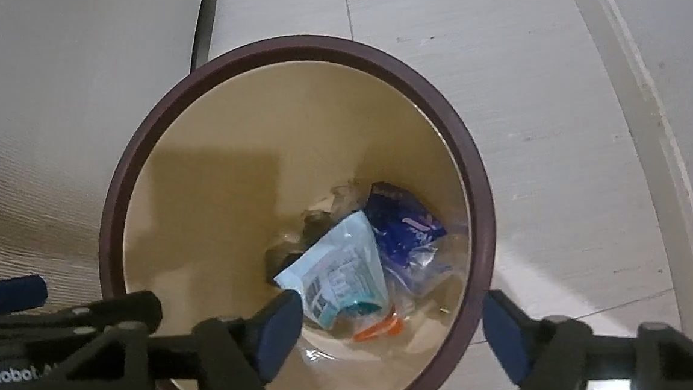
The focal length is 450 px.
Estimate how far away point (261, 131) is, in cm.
31.8
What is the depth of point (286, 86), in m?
0.286
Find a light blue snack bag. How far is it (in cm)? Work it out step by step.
Location: (341, 270)
Opposite edges: (316, 243), (376, 313)
Size in the image = sqrt((376 - 316)^2 + (313 - 243)^2) = 92 px
Actual size: about 8.6 cm
Distance from the camera = focal length * actual size / size in the image = 450 * 8.6 / 92 = 42.1 cm
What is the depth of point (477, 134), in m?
0.500
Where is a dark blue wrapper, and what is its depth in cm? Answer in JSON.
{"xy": [401, 224], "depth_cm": 42.2}
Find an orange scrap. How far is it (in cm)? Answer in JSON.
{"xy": [378, 330], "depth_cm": 41.7}
